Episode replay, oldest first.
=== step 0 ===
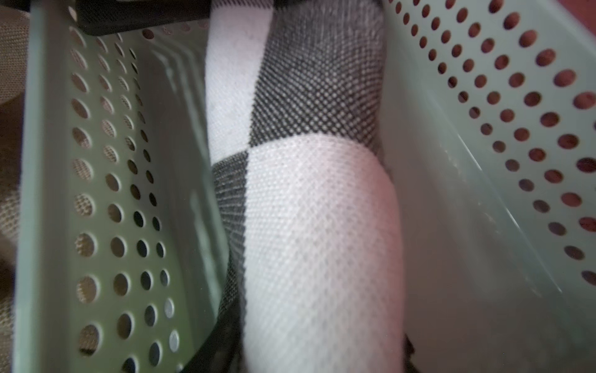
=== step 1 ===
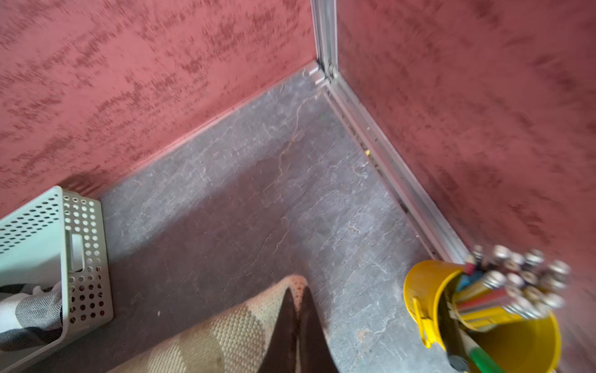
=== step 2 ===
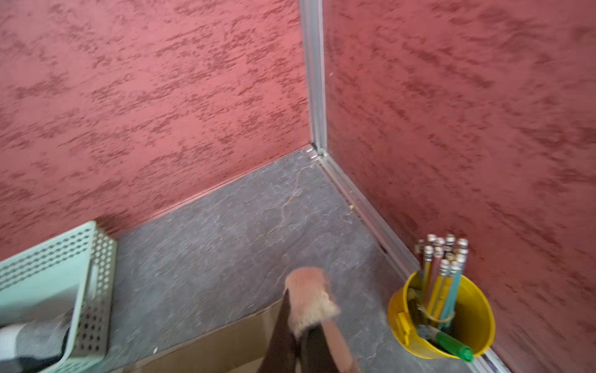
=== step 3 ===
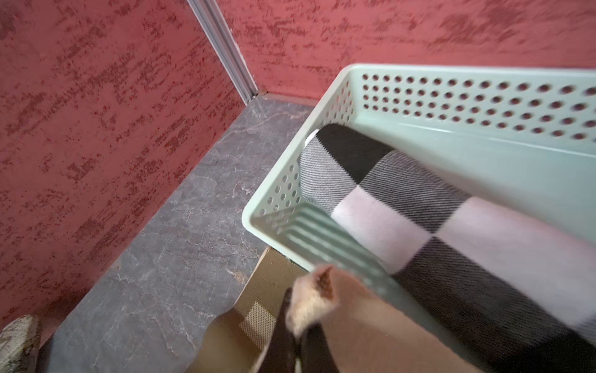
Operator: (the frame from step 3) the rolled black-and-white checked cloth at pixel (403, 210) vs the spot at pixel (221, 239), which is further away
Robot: The spot at pixel (221, 239) is the farther one.
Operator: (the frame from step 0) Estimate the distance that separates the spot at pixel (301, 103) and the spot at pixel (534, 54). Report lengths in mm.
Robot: 156 mm or so.
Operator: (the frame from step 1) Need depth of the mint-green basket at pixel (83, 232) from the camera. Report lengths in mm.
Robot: Approximately 404 mm.
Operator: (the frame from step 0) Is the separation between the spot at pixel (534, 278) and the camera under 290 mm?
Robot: Yes.
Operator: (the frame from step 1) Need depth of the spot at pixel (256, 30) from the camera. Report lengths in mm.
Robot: Its depth is about 363 mm.
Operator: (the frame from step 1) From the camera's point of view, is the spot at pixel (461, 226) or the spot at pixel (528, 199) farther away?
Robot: The spot at pixel (461, 226) lies farther out.
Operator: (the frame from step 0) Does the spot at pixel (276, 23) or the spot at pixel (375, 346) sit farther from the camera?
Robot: My answer is the spot at pixel (276, 23).
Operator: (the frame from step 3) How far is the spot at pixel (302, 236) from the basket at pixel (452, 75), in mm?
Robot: ~246 mm
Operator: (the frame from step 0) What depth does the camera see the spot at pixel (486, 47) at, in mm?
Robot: The spot at pixel (486, 47) sits about 137 mm away.
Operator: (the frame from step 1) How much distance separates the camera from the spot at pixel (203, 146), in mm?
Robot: 461 mm.
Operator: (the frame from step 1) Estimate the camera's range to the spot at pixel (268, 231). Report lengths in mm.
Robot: Its depth is about 378 mm.
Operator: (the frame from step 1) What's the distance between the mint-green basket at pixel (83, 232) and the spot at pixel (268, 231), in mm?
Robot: Around 362 mm, point to point.
